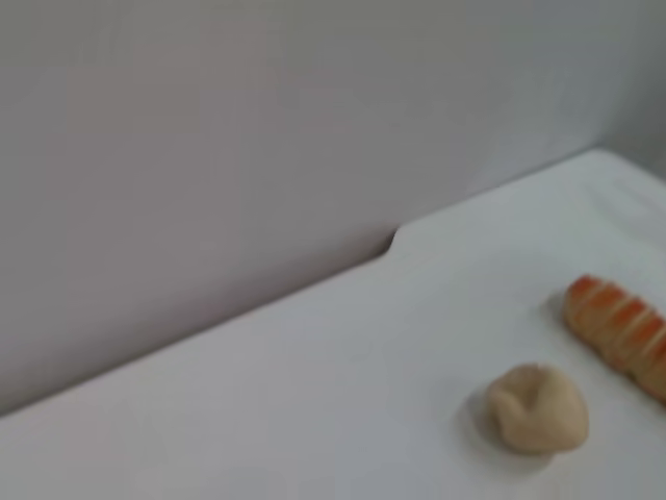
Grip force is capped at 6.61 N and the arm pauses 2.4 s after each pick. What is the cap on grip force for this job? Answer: The grip force is capped at 6.61 N.
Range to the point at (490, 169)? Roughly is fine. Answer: about 63 cm
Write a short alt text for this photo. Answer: A beige dumpling-like lump and a long bread-like item with orange stripes lie on a white surface.
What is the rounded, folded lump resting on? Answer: a white surface
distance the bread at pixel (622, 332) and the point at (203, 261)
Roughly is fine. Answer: about 30 cm
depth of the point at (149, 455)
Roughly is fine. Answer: about 34 cm
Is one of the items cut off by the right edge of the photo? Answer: Yes, the long striped item runs out of view on the right.
